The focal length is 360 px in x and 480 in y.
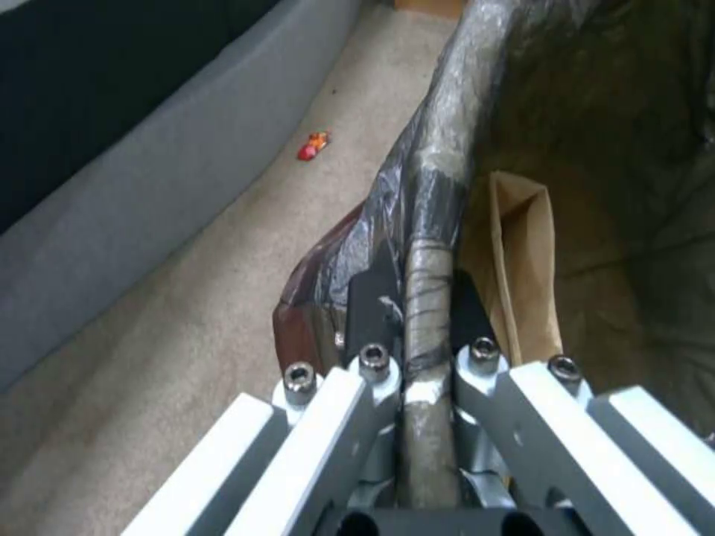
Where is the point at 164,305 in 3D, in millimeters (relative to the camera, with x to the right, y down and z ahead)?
(-296, 41, 556)

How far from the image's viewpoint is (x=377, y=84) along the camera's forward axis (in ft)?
2.95

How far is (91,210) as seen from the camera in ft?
1.49

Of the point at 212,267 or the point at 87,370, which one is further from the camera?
the point at 212,267

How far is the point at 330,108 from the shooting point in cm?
84.7

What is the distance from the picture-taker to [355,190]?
0.70m

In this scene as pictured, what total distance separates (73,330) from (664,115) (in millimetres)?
672

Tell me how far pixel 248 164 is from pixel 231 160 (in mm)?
48

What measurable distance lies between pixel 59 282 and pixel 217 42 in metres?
0.33

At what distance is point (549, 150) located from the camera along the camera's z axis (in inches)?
8.27

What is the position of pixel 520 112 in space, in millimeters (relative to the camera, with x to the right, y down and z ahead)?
(82, -59, 181)

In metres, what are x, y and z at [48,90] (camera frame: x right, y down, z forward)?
(-0.306, -0.134, 0.355)

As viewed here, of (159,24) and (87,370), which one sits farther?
(87,370)

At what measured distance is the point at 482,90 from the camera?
9.8 cm

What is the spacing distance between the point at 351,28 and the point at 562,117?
94.8 cm

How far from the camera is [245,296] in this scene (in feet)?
1.86

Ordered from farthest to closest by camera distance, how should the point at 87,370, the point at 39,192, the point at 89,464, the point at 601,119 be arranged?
the point at 87,370 > the point at 89,464 > the point at 39,192 > the point at 601,119

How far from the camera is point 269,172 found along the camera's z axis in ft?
2.37

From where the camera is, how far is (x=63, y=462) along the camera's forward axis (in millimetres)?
437

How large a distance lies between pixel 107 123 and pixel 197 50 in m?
0.15

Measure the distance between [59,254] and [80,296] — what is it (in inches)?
2.81

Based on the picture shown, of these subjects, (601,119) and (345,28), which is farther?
(345,28)

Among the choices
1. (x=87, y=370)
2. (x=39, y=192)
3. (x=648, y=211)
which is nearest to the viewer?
(x=648, y=211)
